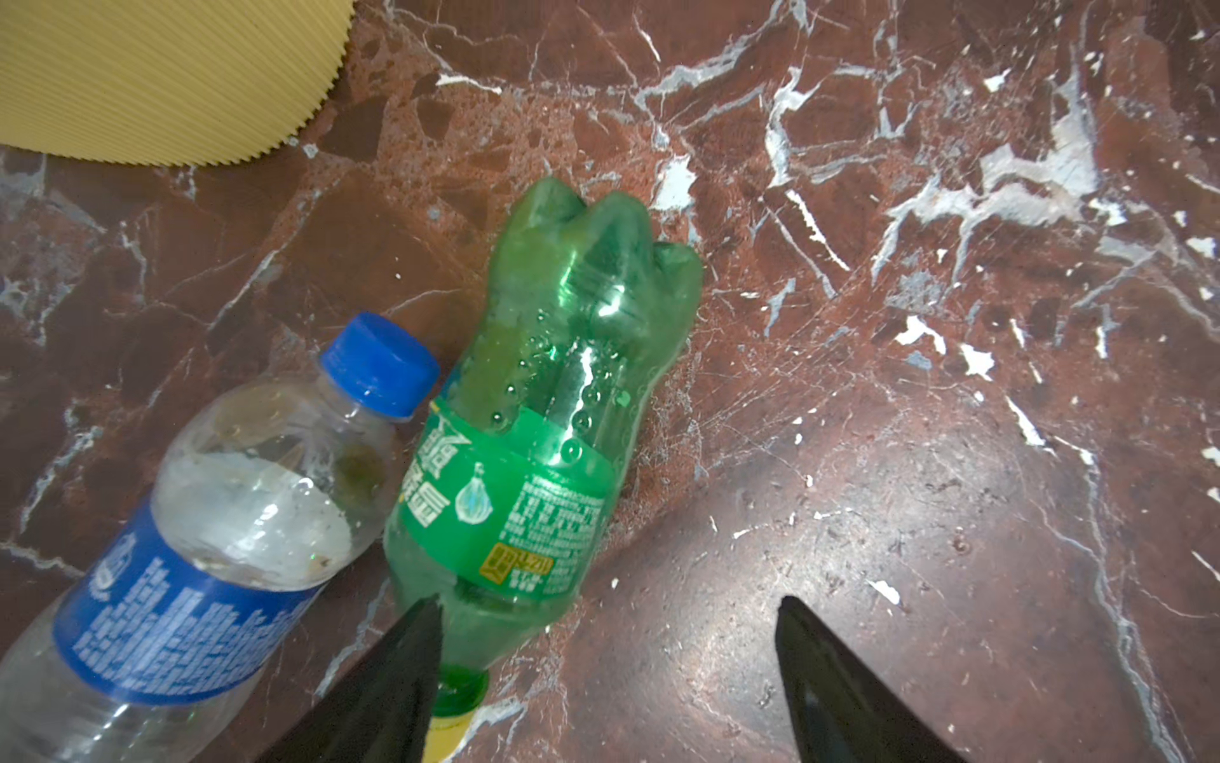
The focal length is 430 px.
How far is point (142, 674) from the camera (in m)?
0.114
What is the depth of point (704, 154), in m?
0.162
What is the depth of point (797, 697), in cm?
8.4
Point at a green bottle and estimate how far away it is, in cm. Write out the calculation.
Location: (515, 475)
Edge pixels: (424, 434), (610, 513)
Size in the image = sqrt((610 - 424)^2 + (513 - 434)^2) = 202 px
Real size: about 5.3 cm
Distance from the camera = focal length * real size / size in the image = 430 * 5.3 / 202 = 11.3 cm
